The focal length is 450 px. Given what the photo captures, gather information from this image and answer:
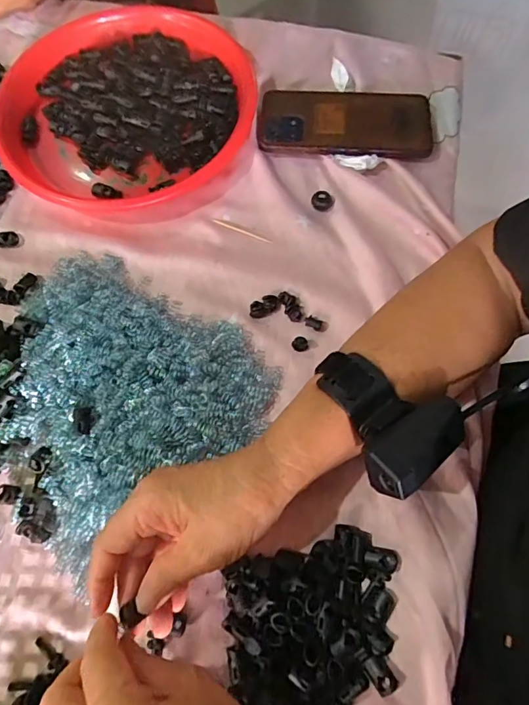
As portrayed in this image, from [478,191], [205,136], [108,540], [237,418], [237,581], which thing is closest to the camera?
[108,540]

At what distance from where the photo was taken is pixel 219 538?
10.25 inches

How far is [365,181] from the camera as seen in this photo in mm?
413

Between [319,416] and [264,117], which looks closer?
[319,416]

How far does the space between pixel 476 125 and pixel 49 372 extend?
147.7cm

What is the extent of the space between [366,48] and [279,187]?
0.208 m

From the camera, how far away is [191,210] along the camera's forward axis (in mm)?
411

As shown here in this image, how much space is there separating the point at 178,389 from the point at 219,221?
164mm

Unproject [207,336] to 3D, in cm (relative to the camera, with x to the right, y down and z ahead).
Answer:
(-4.7, -1.4, 36.2)

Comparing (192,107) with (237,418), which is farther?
(192,107)

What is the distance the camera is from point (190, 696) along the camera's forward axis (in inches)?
8.91

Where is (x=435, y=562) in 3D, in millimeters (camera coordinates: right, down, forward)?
(110, 135, 301)

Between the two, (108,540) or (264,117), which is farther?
(264,117)

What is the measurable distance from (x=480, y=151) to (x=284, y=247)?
1315 millimetres

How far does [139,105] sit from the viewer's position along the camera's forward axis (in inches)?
16.51

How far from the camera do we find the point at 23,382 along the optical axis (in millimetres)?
335

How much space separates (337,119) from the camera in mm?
421

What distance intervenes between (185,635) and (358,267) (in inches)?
12.15

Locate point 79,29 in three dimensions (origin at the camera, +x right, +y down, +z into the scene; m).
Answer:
(-0.203, -0.355, 0.463)

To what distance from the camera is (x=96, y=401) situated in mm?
329

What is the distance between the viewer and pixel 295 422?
28.5 cm

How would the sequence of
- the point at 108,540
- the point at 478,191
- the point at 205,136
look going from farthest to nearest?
the point at 478,191
the point at 205,136
the point at 108,540

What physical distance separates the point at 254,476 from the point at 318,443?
1.75 inches
